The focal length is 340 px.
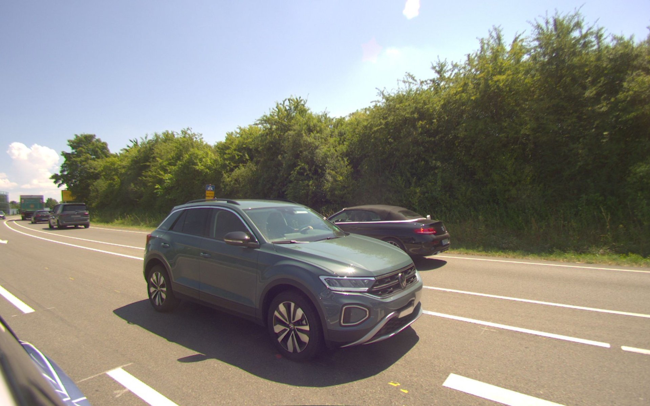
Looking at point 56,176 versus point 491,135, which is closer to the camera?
point 491,135

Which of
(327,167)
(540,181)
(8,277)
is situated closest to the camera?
(8,277)

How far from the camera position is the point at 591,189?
1128 cm

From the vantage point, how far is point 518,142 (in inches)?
517

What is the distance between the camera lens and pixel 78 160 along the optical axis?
47733mm

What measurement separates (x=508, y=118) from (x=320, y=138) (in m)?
10.7

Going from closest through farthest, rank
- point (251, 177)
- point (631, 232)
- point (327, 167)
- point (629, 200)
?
point (631, 232) < point (629, 200) < point (327, 167) < point (251, 177)

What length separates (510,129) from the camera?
39.6 ft

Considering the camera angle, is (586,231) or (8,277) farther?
(586,231)

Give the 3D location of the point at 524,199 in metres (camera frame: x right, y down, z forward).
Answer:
(7.41, -0.08, 12.23)

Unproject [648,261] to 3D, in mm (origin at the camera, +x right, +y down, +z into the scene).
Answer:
(7345, 1298, 7553)

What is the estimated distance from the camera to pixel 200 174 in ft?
85.0

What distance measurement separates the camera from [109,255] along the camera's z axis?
10.6 metres

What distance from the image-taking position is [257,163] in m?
24.0

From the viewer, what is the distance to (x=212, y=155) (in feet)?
90.5

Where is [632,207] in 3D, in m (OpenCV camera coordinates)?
(9.59, 0.17, 10.38)

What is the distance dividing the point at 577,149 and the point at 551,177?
1.21 meters

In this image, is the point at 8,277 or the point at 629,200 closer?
the point at 8,277

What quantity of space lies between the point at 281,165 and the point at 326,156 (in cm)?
404

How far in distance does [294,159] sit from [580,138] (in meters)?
12.5

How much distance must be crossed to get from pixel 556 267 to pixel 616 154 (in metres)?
6.21

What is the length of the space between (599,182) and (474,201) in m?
3.89

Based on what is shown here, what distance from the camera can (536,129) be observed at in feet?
42.0
